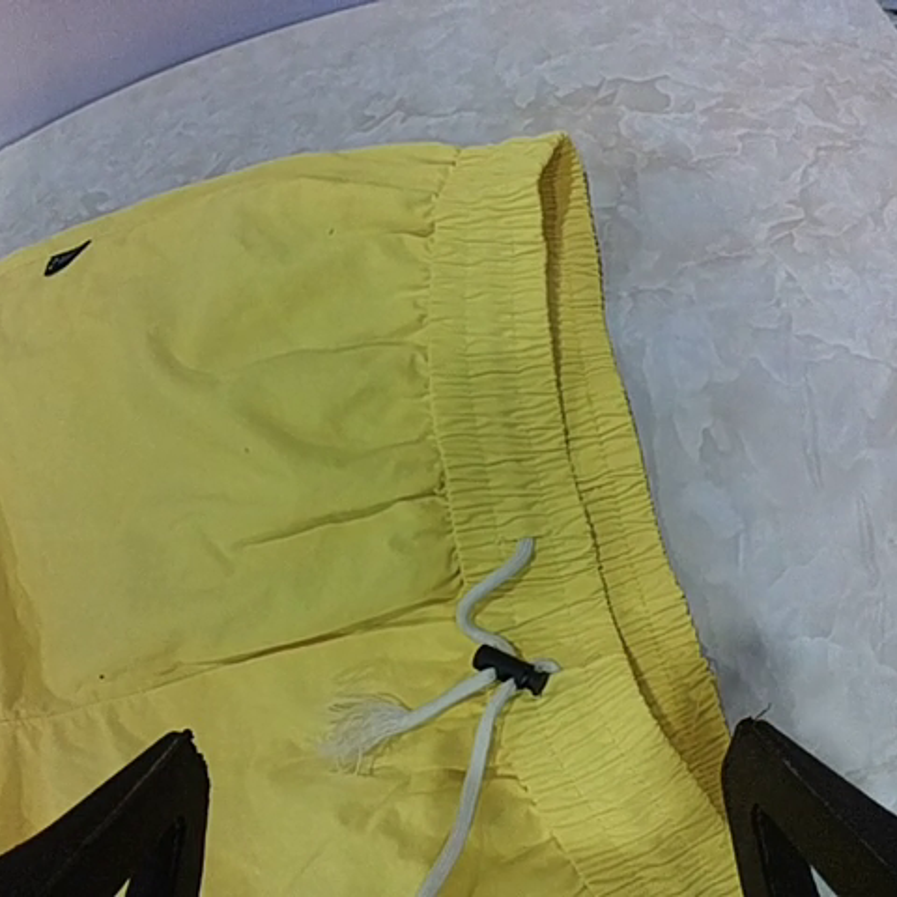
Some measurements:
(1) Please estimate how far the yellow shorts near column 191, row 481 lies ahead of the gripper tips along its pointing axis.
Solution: 15.5 centimetres
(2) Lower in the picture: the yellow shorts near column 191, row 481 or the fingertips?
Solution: the fingertips
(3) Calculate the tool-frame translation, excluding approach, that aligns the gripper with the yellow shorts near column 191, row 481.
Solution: 11.0 centimetres left, then 2.9 centimetres down
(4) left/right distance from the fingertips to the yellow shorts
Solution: 11.0 centimetres left
